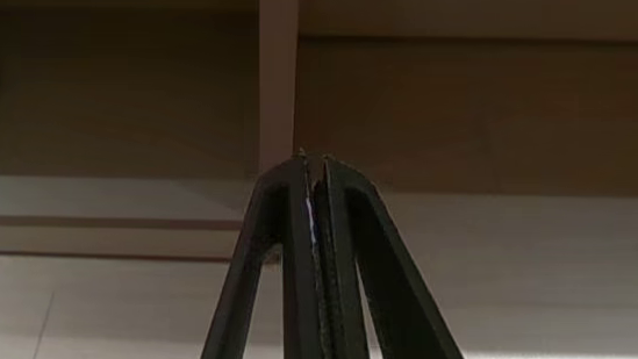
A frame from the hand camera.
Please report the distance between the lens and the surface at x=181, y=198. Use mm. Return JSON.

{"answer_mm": 956}

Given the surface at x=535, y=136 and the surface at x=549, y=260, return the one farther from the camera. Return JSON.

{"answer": "surface at x=535, y=136"}

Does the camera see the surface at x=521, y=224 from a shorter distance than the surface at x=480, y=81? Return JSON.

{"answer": true}

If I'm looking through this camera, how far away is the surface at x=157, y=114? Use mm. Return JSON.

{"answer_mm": 1076}

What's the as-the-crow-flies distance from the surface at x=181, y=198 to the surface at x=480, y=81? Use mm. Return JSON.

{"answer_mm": 580}

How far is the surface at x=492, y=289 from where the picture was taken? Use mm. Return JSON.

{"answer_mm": 970}

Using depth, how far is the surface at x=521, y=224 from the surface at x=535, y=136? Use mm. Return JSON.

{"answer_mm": 193}

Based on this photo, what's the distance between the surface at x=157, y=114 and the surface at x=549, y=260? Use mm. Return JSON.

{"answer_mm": 568}

